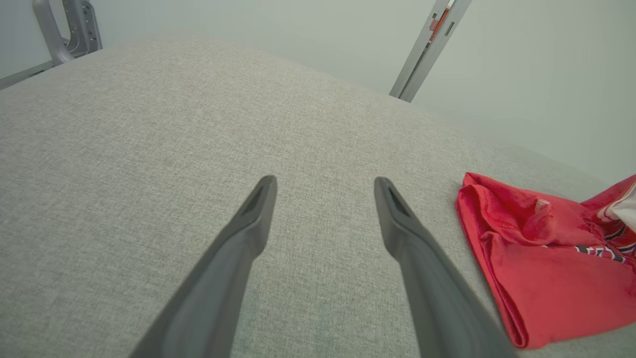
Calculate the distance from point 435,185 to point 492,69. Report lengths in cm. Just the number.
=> 62.2
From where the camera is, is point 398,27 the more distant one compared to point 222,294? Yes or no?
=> Yes
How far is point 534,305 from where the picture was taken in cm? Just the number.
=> 19.4
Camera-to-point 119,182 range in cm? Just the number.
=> 17.4
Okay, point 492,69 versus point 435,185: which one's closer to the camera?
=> point 435,185
